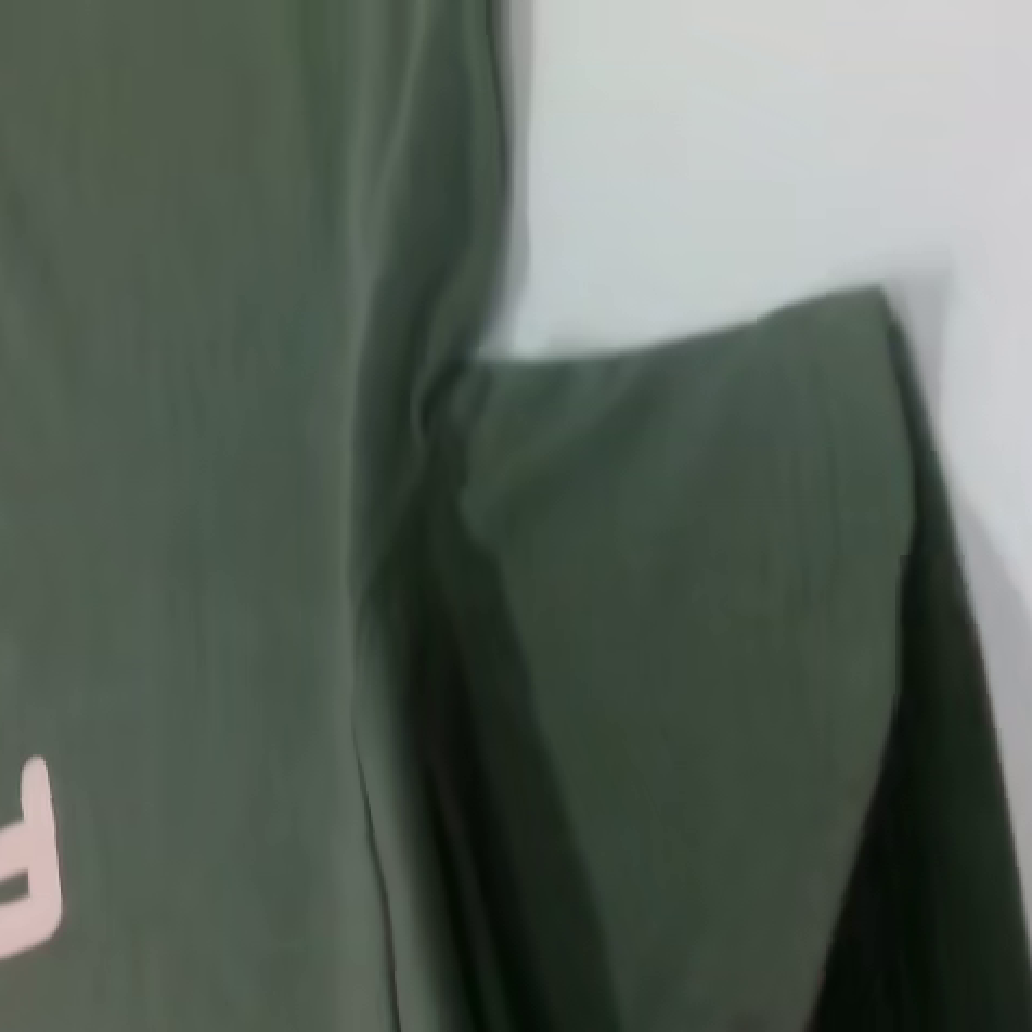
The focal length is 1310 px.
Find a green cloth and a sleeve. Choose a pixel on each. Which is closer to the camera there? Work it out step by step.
Green cloth: pixel (220, 662), depth ≈ 31.8 cm
Sleeve: pixel (710, 753), depth ≈ 23.3 cm
Compare the depths: 23.3 < 31.8
Closer: sleeve
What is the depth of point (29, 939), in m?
0.347
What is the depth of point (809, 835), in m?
0.220
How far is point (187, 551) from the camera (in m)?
0.333
